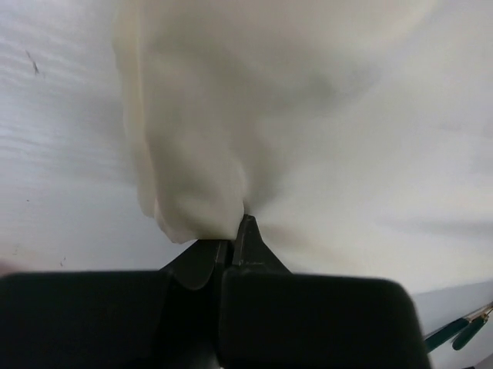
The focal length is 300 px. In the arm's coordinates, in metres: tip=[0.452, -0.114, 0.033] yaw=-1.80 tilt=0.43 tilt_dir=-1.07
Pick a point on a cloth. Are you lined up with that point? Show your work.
Cloth: at (333, 121)
Spot straight below the gripper: (226, 204)
Offset right in the picture ≈ 0.058 m
Offset up in the picture ≈ 0.039 m
Picture right, in the arm's axes = (cos(yaw), sin(yaw)) = (cos(-1.80), sin(-1.80)) = (-0.227, -0.974)
Picture up, in the arm's axes = (-sin(yaw), cos(yaw)) = (0.974, -0.227)
Move = offset right · picture right + offset up · picture up = 0.058 · (-0.227, -0.974) + 0.039 · (0.974, -0.227) = (0.025, -0.065) m
Target = tip + move = (0.452, -0.114) + (0.025, -0.065) = (0.477, -0.179) m
Length of the move = √(0.025² + (-0.065)²) = 0.070 m
Lined up (within 0.02 m)? 0.070 ≥ 0.02, so no
